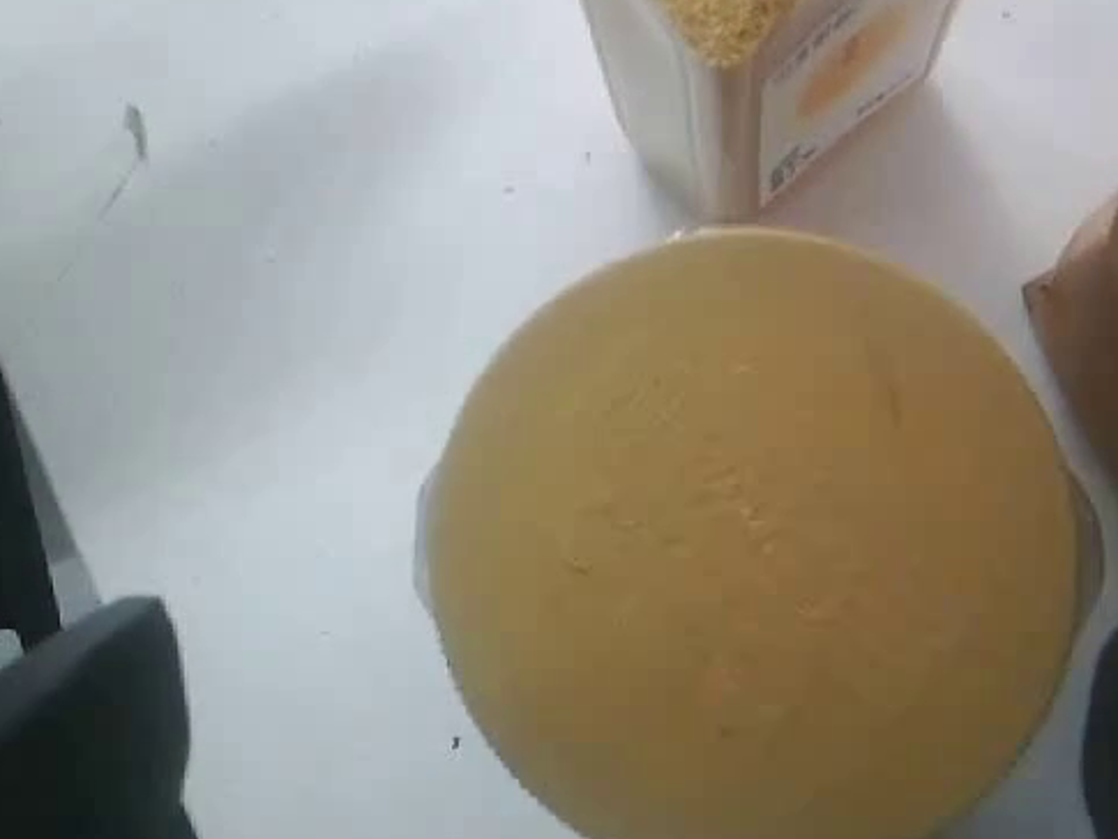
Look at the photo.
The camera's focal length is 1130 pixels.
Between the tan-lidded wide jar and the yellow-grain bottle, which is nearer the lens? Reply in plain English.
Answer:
Of the yellow-grain bottle and the tan-lidded wide jar, nearest the camera position is the tan-lidded wide jar.
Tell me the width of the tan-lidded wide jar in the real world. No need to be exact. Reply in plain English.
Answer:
For the tan-lidded wide jar, the width is 87 mm.
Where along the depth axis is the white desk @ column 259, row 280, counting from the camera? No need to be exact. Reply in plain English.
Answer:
Judging by eye, the white desk is 341 mm from the camera.
